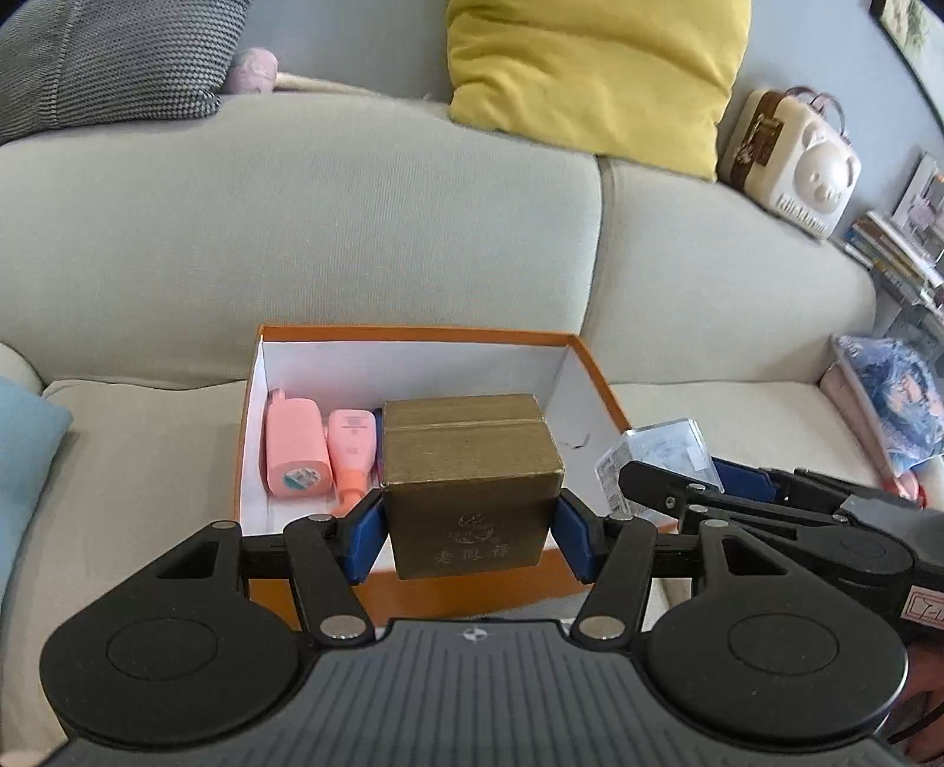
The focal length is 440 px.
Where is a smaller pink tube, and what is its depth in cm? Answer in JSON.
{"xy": [353, 455], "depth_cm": 35.5}
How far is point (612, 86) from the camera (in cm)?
41.5
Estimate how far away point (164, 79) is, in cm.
27.8
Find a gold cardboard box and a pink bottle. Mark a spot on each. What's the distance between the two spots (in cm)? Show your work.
Gold cardboard box: at (466, 472), depth: about 12.4 cm
Pink bottle: at (294, 443), depth: about 33.0 cm
Difference in the image plane: about 13.9 cm
Depth difference = 33.0 - 12.4 = 20.6 cm
Distance = sqrt(difference in the image plane^2 + depth difference^2) = sqrt(13.9^2 + 20.6^2) = 24.9 cm
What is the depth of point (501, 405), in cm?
15.0
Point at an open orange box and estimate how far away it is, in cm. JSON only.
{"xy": [596, 378], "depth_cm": 38.0}
